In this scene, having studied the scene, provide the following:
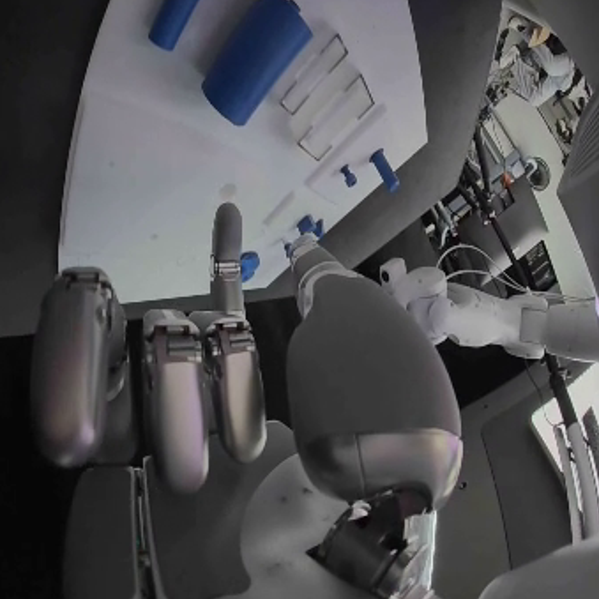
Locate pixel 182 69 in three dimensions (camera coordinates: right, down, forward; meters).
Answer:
(-0.062, -0.104, 0.097)

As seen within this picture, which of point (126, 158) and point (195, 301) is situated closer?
point (126, 158)

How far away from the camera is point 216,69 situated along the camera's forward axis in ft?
0.313

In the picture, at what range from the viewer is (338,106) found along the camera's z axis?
0.162 meters

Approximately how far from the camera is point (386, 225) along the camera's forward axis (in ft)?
1.968

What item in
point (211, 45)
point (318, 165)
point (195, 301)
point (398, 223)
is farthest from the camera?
point (398, 223)

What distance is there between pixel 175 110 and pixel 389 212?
51.9 cm

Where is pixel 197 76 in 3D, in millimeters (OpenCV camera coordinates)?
(-57, -105, 106)

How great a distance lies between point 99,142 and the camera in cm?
8.7

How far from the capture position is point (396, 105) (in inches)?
8.51

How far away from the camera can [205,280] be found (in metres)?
0.314

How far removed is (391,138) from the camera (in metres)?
0.260

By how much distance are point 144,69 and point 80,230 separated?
3.93 inches

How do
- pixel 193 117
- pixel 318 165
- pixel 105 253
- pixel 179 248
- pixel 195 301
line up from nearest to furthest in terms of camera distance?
pixel 193 117, pixel 105 253, pixel 179 248, pixel 318 165, pixel 195 301

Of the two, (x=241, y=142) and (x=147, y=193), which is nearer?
(x=147, y=193)

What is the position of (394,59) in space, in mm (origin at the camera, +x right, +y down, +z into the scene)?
(91, -168, 162)

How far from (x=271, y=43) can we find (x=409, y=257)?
1511mm

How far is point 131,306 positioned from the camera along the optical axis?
259 mm

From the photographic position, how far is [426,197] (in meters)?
0.599

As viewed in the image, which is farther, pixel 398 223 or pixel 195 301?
pixel 398 223

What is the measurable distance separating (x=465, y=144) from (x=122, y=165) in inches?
24.04

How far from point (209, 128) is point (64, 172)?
105 millimetres

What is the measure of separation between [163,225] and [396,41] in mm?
235
